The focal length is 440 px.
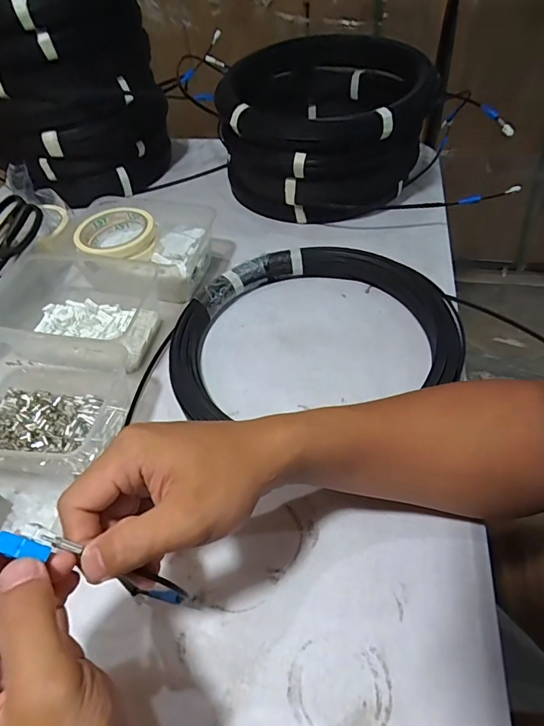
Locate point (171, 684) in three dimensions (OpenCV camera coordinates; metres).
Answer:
(-0.067, 0.214, 0.291)

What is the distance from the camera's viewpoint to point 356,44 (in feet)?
2.114

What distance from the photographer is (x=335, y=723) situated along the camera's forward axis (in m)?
0.271

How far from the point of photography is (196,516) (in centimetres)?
22.2

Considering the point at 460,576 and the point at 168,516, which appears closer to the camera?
the point at 168,516

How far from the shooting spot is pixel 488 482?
30.3cm

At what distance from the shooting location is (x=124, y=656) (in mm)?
305

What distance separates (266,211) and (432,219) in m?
0.234

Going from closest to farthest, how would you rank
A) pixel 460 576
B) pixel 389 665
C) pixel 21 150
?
pixel 389 665
pixel 460 576
pixel 21 150

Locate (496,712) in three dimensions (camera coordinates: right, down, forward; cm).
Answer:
(13.7, 21.3, 26.5)

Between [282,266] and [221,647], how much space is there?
1.291 feet

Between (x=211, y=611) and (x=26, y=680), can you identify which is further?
(x=211, y=611)

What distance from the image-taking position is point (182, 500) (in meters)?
0.222

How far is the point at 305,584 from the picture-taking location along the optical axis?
0.323 metres

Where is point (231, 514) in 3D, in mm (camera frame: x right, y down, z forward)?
(-21, 81, 231)

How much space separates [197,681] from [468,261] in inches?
59.93

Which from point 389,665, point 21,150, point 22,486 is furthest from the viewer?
point 21,150

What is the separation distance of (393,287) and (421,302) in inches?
1.77

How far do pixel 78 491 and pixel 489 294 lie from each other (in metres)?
1.522

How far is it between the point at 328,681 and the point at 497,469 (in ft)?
0.591

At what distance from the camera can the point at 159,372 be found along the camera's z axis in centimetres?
46.9

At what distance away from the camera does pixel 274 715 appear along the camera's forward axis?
276mm

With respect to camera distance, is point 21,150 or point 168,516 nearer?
point 168,516
